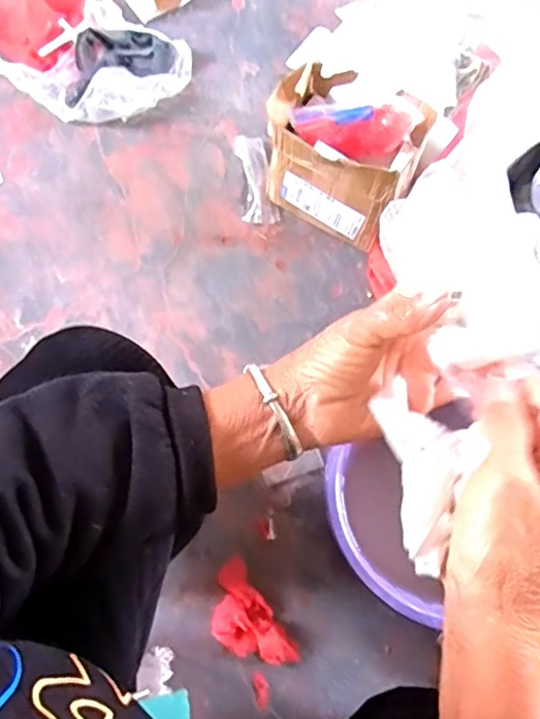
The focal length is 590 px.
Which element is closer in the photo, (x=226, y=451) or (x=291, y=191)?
(x=226, y=451)

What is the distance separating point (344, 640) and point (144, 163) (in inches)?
30.30

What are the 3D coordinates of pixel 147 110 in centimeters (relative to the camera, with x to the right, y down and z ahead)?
(-20.6, -41.7, 98.4)

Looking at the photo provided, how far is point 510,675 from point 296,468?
536 millimetres

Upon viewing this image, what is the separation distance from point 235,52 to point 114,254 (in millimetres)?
483

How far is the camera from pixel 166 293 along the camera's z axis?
87.8cm

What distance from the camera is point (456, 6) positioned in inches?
41.69

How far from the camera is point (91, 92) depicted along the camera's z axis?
0.946m

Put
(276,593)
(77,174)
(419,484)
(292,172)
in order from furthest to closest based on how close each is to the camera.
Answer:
(77,174), (292,172), (276,593), (419,484)

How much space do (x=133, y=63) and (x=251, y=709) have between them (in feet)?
3.295

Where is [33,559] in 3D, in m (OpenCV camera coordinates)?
(-0.116, 0.099, 0.288)

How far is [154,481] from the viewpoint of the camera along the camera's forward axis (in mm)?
307

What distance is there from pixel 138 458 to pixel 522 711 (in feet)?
0.677

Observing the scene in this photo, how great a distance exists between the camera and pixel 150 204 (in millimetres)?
929

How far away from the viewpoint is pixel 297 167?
82.2 centimetres

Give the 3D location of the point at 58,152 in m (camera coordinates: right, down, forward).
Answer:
(-0.349, -0.342, 0.961)

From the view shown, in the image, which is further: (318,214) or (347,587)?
(318,214)

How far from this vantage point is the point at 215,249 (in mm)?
908

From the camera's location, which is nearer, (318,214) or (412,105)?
(412,105)

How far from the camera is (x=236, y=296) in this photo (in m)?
0.895

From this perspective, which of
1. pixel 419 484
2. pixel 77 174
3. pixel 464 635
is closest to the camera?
pixel 464 635

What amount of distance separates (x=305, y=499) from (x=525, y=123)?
70.9cm

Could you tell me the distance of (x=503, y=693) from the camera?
258mm
